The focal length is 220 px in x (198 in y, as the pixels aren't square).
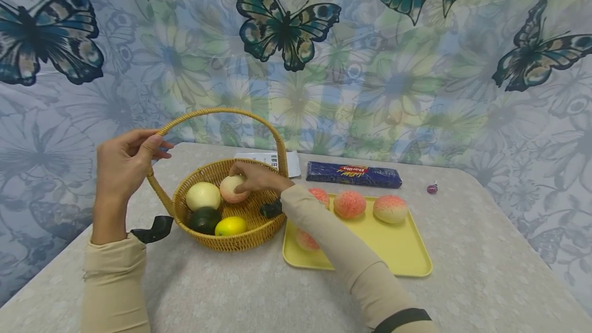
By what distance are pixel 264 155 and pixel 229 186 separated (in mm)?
222

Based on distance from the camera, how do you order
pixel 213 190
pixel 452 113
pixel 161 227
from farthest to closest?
pixel 452 113 → pixel 213 190 → pixel 161 227

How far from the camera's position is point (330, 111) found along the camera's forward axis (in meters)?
0.645

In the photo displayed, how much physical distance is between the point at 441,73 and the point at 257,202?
1.899 ft

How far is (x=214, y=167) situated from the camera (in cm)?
56.0

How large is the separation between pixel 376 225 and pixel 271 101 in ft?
1.530

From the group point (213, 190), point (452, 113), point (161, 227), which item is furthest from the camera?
point (452, 113)

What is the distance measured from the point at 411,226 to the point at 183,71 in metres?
0.731

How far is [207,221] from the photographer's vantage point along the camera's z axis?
0.415 meters

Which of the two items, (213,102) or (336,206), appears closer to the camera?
(336,206)

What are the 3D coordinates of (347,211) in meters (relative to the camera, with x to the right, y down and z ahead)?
(0.103, 0.119, 0.510)

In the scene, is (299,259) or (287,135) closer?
(299,259)

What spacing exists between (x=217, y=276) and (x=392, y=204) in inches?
15.64

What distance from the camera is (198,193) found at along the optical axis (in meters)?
0.479

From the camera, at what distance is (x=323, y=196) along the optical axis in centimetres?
51.5

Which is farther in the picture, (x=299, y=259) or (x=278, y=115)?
(x=278, y=115)

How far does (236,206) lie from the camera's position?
21.38 inches

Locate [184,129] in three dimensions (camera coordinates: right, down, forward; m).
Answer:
(-0.400, -0.133, 0.752)

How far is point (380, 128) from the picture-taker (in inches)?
26.29

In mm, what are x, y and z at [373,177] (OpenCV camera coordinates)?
(199, 38, 627)

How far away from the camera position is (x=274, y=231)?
0.473 metres

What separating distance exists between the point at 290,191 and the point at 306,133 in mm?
379

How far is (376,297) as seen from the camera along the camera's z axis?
0.261 metres
